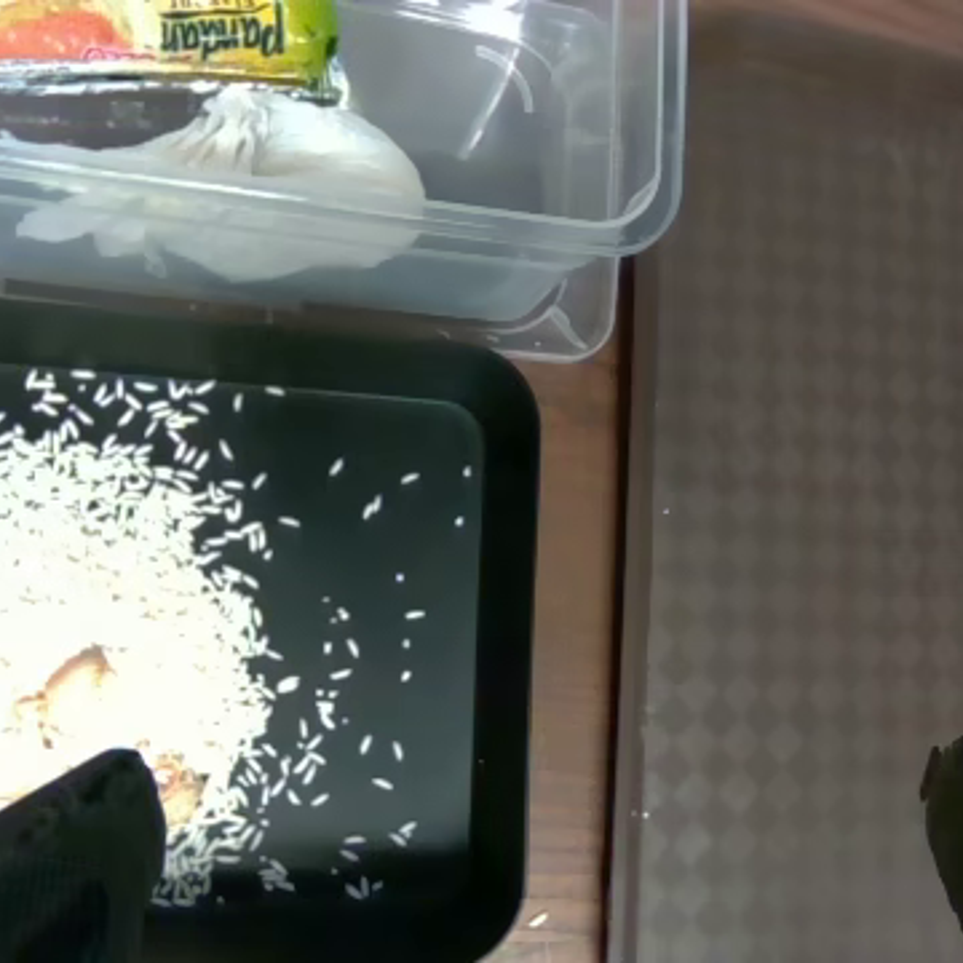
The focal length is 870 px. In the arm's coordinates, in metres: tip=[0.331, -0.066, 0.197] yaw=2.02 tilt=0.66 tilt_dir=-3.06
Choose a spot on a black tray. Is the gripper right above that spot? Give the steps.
Black tray: pixel (474, 536)
Where the gripper would land: (367, 672)
Gap right in the picture ≈ 0.035 m
Gap up in the picture ≈ 0.047 m
Picture right, in the arm's axes = (cos(yaw), sin(yaw)) = (cos(2.02), sin(2.02)) = (-0.434, 0.901)
Picture up, in the arm's axes = (-sin(yaw), cos(yaw)) = (-0.901, -0.434)
Move = gap right * picture right + gap up * picture up = 0.035 * (-0.434, 0.901) + 0.047 * (-0.901, -0.434) = (-0.058, 0.011) m
Target = tip + move = (0.331, -0.066) + (-0.058, 0.011) = (0.273, -0.055) m
Length of the move = sqrt((-0.058)^2 + 0.011^2) = 0.059 m
Lined up (within 0.02 m)? 0.059 >= 0.02, so no
